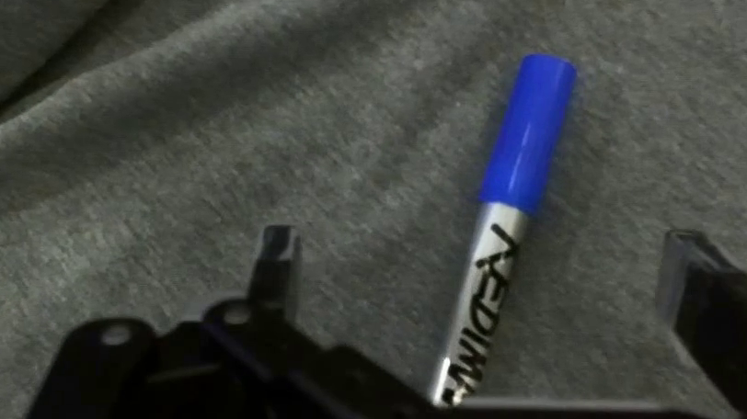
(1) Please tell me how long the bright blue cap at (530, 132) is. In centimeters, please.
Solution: 4.4 cm
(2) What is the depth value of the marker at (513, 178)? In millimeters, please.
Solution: 187 mm
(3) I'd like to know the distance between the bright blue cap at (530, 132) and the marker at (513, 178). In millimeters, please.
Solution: 14 mm
